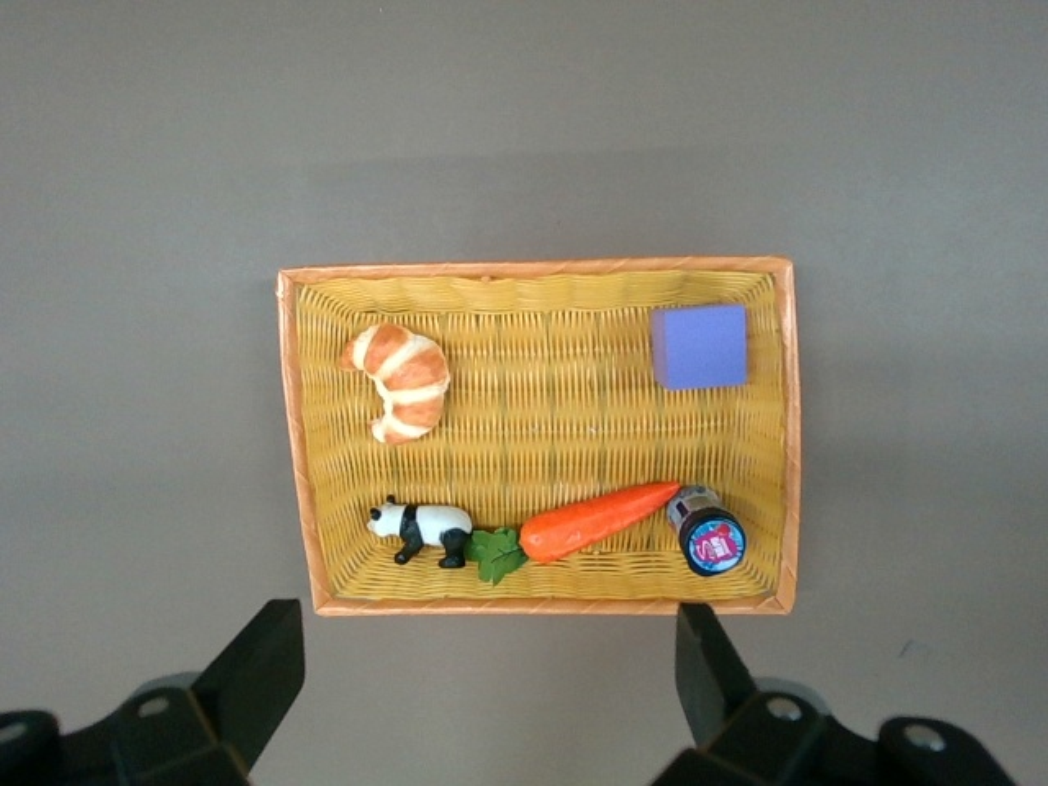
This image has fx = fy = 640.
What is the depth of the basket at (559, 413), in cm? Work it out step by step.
True span ≈ 39.8 cm
Edge pixels: (291, 437), (800, 435)
Span in the image = √((800 − 291)² + (437 − 435)²) = 509 px
Depth = focal length × true span / span in the image = 640 × 39.8 / 509 = 50.0 cm
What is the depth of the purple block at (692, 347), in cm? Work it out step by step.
True span ≈ 6.9 cm
Edge pixels: (654, 350), (746, 344)
Span in the image = √((746 − 654)² + (350 − 344)²) = 92 px
Depth = focal length × true span / span in the image = 640 × 6.9 / 92 = 48.0 cm
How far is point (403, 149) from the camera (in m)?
0.532
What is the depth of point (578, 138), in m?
0.526
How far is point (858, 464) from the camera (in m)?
0.555
